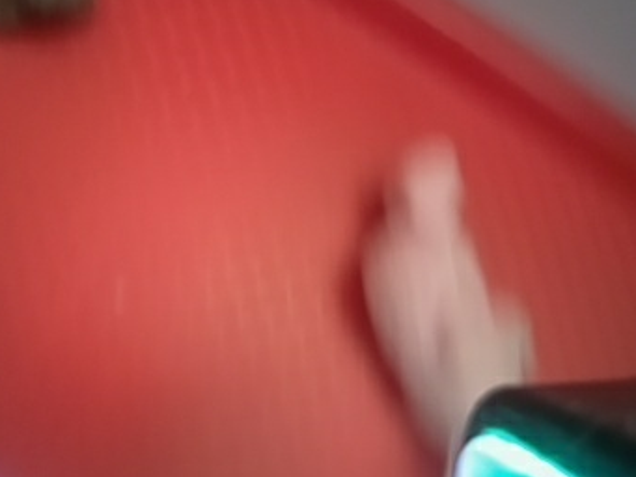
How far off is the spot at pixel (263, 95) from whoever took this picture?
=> approximately 218 millimetres
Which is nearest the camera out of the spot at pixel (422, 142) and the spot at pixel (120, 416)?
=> the spot at pixel (120, 416)
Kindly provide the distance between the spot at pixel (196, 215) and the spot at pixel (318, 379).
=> approximately 68 millimetres
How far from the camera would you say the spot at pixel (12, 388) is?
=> approximately 183 millimetres
